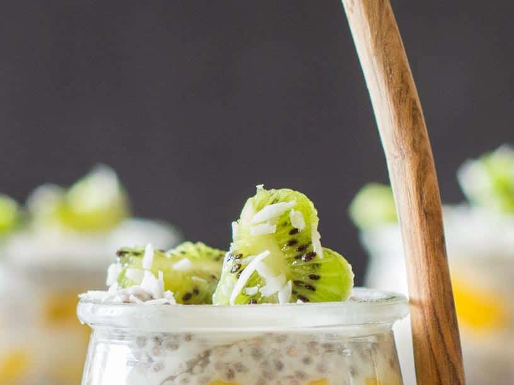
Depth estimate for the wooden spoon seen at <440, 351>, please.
Roughly 384 mm from the viewpoint.
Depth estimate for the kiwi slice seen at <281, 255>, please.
Roughly 372 mm from the viewpoint.
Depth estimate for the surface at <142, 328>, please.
Roughly 371 mm from the viewpoint.
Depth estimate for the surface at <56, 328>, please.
Roughly 621 mm from the viewpoint.
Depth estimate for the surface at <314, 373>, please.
Roughly 369 mm from the viewpoint.
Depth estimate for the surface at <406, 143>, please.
Roughly 384 mm from the viewpoint.
